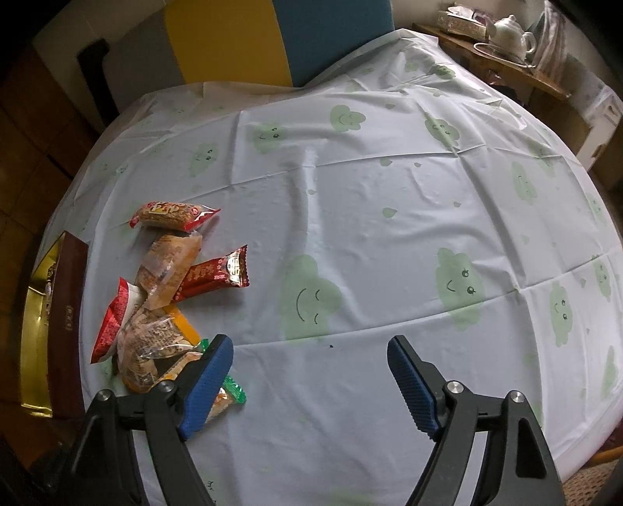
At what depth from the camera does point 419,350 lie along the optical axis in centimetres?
14.8

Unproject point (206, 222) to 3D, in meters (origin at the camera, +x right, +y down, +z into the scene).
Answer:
(-0.103, -0.049, 0.222)

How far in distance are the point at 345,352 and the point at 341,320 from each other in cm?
2.3

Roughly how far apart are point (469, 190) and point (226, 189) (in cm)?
25.0

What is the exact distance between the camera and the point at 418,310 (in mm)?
159

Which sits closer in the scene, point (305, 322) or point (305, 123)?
point (305, 322)

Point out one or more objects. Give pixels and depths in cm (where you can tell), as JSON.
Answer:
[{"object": "green-edged pack", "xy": [233, 393], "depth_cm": 14.8}, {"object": "teapot", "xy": [511, 28]}]

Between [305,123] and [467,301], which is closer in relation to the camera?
[467,301]

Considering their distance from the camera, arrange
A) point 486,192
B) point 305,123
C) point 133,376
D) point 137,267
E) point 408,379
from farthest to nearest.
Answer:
point 305,123 → point 137,267 → point 486,192 → point 133,376 → point 408,379

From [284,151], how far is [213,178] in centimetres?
8.7

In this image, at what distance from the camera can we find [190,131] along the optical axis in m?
0.305

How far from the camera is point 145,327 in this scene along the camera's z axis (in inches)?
6.40

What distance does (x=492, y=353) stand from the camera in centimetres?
13.3

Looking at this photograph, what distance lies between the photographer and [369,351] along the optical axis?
155 mm

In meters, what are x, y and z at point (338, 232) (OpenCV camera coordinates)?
(0.024, -0.033, 0.194)

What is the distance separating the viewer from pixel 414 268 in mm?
172

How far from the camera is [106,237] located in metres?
0.248

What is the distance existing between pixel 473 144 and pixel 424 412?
0.953 feet
